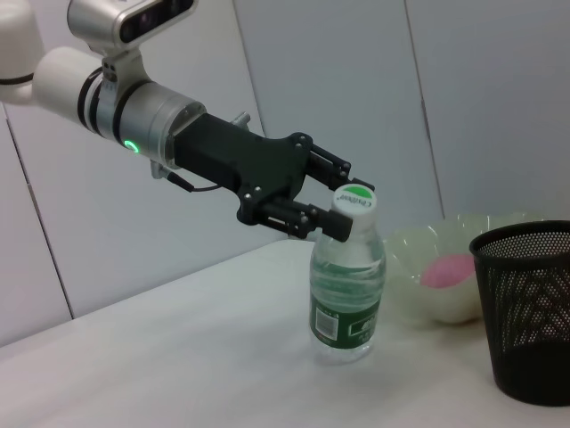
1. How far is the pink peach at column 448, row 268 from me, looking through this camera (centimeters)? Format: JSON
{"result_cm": 49}
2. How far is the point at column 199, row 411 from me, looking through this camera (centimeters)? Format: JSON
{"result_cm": 45}
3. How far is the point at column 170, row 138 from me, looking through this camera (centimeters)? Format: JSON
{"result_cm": 39}
